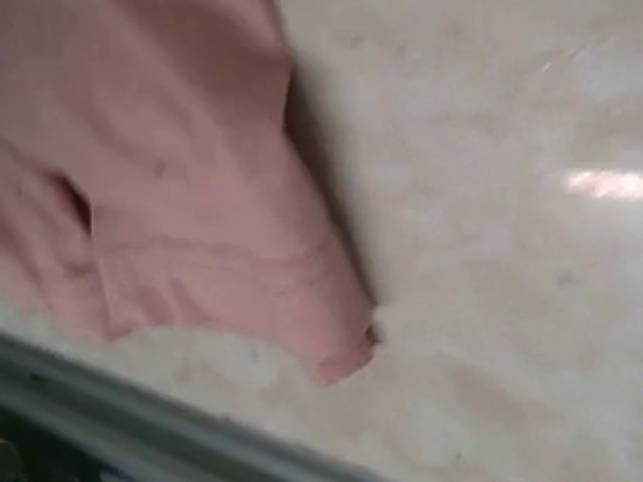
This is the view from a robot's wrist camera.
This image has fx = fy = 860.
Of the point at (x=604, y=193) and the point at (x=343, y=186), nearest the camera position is the point at (x=604, y=193).
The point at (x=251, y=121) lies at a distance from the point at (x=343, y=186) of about 0.026 metres.
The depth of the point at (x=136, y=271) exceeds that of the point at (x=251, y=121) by 0.085 metres.
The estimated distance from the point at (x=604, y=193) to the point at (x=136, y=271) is 0.168 metres.
